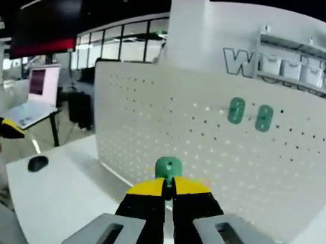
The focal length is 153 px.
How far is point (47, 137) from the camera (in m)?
1.860
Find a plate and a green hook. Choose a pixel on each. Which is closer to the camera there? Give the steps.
Plate: pixel (223, 144), depth ≈ 25.8 cm
Green hook: pixel (167, 168), depth ≈ 12.6 cm
Comparison: 12.6 < 25.8
Answer: green hook
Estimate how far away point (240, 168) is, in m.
0.244
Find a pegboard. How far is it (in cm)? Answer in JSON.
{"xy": [179, 137], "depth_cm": 30.5}
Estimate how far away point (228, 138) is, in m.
0.251
